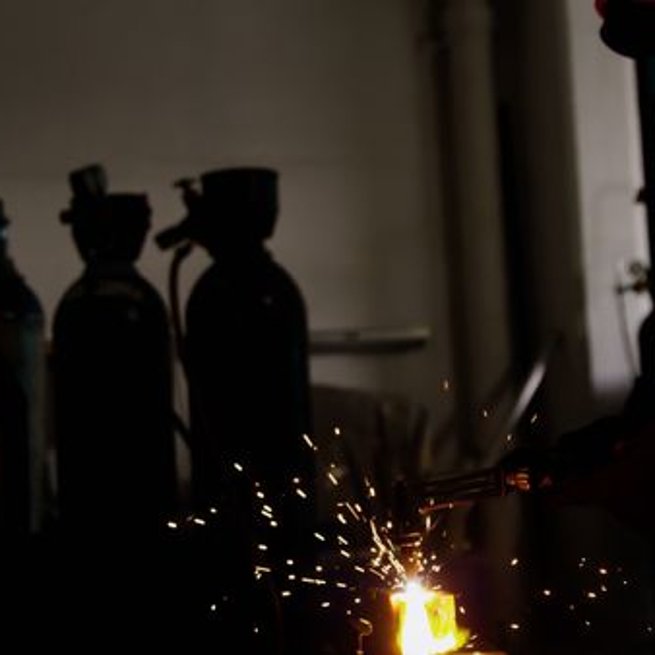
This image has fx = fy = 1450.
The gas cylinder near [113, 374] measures 22 centimetres across.
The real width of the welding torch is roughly 5 centimetres.
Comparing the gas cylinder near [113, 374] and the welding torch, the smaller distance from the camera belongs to the welding torch.
